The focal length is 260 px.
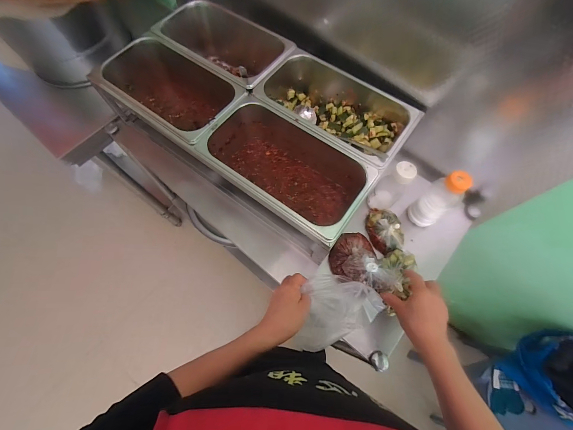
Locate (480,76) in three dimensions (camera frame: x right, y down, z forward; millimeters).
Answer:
(436, -311, 591)

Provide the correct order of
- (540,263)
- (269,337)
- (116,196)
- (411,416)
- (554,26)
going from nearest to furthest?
(269,337) < (554,26) < (411,416) < (540,263) < (116,196)

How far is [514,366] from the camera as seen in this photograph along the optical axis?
0.770 m

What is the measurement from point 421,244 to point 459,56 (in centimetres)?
44.9

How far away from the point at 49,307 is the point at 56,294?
0.176ft

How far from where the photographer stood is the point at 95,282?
1.231 meters

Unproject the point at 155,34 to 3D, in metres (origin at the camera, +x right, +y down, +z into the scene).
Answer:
(-0.305, -0.420, 0.613)

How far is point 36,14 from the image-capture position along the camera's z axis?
0.612 meters

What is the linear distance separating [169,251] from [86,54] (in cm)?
95.1

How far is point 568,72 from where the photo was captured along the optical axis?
44.0cm

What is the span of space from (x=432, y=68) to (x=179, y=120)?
0.654m

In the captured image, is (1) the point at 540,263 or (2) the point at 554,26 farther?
(1) the point at 540,263

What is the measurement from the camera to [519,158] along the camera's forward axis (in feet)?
1.806

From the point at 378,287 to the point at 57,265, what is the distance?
1272 mm

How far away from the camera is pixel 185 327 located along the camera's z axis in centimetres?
145.6

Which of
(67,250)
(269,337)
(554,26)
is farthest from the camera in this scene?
(67,250)

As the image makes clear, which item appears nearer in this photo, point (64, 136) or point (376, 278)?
point (376, 278)

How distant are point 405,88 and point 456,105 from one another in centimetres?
18.7

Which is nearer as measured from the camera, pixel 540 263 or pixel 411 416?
pixel 411 416

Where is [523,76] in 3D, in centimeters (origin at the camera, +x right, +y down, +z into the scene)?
(46.3, -27.1, 51.2)

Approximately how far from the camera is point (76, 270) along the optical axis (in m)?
1.159

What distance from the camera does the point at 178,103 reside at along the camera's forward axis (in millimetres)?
708

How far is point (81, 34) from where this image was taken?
0.690 m
